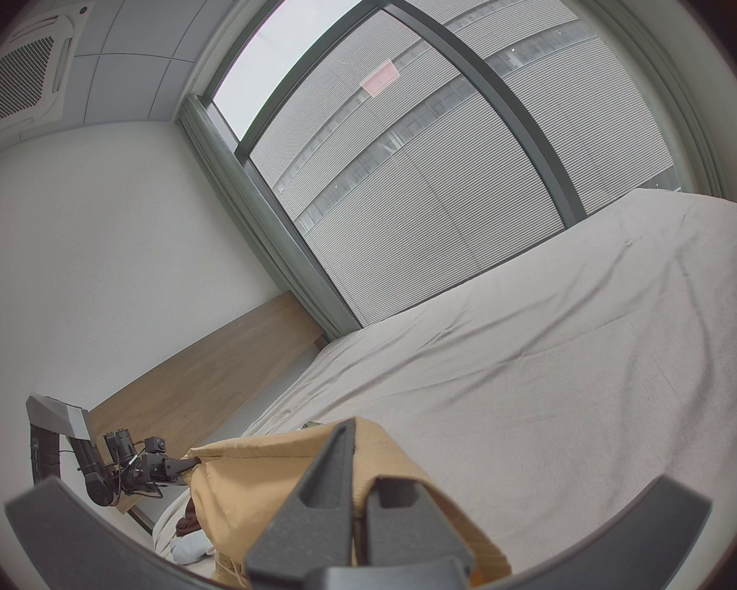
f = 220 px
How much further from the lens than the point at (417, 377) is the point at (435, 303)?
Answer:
0.466 metres
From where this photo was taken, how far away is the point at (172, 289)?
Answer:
0.927 metres
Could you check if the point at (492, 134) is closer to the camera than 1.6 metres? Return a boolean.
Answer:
true
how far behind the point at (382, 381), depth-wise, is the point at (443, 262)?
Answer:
0.541 metres
